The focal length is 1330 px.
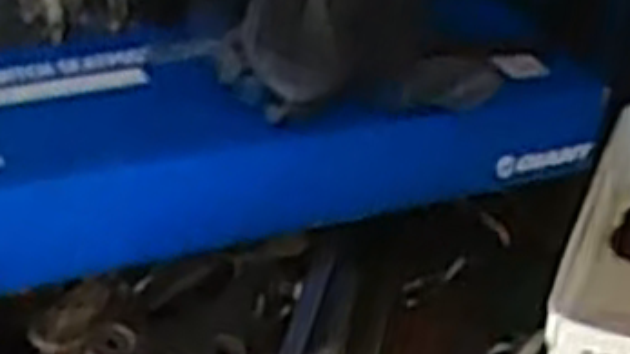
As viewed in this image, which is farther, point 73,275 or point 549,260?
point 549,260

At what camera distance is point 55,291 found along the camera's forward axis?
30.28 inches

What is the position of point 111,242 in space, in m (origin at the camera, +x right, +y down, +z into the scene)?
(-0.117, 0.038, 0.770)

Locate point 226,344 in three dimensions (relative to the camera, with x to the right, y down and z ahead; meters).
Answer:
(-0.052, 0.098, 0.775)

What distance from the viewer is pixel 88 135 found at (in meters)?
0.790

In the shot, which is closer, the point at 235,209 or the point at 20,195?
the point at 20,195

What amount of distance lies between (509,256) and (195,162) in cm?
28.1

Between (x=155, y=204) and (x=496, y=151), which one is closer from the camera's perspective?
(x=155, y=204)

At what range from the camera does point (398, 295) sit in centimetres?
92.1

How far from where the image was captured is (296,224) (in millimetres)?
824

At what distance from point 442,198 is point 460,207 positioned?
0.092 feet

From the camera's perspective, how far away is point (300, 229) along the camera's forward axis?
32.50 inches

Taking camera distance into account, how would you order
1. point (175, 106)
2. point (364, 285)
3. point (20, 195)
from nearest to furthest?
point (20, 195) → point (175, 106) → point (364, 285)

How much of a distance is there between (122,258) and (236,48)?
144 millimetres

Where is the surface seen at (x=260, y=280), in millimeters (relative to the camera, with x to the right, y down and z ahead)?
(-33, 64, 816)

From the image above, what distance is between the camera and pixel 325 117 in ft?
2.624

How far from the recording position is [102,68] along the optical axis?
2.757 ft

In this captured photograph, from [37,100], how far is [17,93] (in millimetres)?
13

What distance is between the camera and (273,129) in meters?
0.794

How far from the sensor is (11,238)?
2.420 feet

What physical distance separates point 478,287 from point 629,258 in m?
0.129

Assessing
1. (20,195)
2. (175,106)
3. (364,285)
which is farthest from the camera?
(364,285)

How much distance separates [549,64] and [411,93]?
15.0cm
